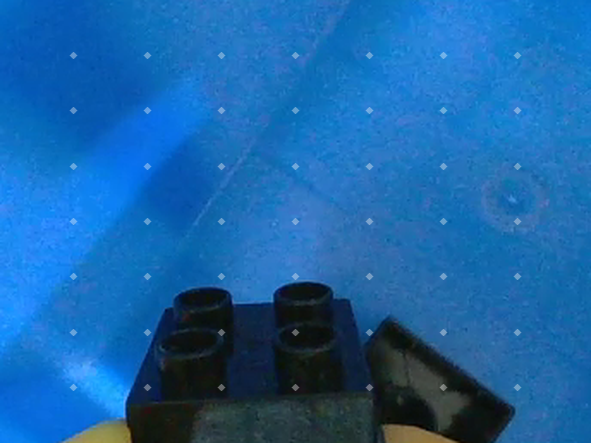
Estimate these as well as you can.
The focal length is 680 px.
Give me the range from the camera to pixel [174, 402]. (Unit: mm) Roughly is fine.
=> 83 millimeters
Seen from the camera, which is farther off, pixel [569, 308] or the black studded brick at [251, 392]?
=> pixel [569, 308]
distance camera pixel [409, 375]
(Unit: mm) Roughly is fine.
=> 140 millimeters
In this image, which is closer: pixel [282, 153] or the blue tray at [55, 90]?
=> the blue tray at [55, 90]
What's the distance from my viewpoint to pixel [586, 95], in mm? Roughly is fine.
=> 174 millimeters
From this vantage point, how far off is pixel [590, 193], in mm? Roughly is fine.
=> 169 millimeters
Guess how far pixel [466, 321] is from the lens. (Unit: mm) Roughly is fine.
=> 164 millimeters
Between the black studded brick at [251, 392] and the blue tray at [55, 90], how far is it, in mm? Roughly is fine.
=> 47 millimeters
